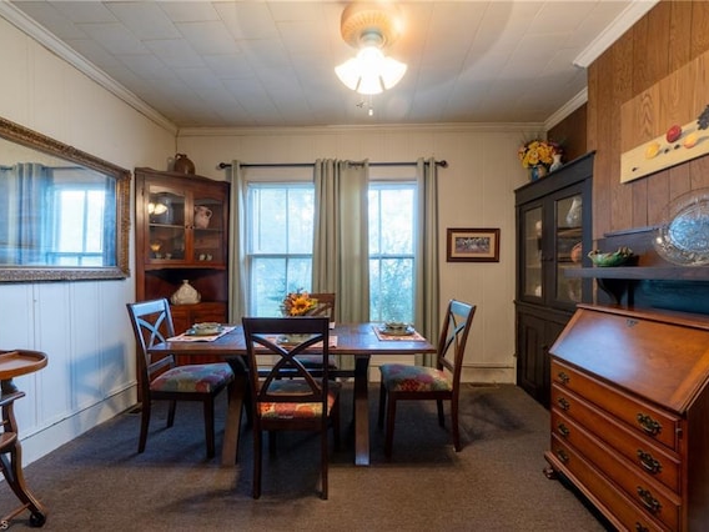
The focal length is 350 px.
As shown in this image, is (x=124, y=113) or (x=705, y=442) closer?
(x=705, y=442)

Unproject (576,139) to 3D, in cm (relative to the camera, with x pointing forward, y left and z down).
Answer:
(306, -194, -111)

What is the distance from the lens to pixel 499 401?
10.1ft

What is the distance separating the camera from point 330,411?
78.8 inches

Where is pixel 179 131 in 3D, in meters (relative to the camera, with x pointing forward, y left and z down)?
(3.70, 1.86, -1.42)

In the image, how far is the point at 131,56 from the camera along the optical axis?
2.44 meters

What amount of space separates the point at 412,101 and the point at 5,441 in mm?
3373

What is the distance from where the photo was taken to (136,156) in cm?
310

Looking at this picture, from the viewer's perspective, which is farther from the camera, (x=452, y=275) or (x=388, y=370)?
(x=452, y=275)

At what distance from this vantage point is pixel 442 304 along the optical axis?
3652 mm

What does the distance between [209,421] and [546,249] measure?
2889 millimetres

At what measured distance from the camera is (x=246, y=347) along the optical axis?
5.90 feet

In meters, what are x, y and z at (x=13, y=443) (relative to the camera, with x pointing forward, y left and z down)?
(1.54, 1.51, 0.78)

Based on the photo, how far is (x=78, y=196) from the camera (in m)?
2.47

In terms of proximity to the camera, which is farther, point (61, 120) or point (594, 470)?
point (61, 120)

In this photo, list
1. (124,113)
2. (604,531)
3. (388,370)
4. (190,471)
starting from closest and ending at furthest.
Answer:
(604,531) < (190,471) < (388,370) < (124,113)

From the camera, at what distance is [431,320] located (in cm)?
348

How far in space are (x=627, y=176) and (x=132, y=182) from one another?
3660 millimetres

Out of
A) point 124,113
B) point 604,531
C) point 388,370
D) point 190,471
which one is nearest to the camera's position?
point 604,531

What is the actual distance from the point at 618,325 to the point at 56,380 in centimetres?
329

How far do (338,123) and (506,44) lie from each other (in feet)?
5.62

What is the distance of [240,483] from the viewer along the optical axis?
6.25 ft

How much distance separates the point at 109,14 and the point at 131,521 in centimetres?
271
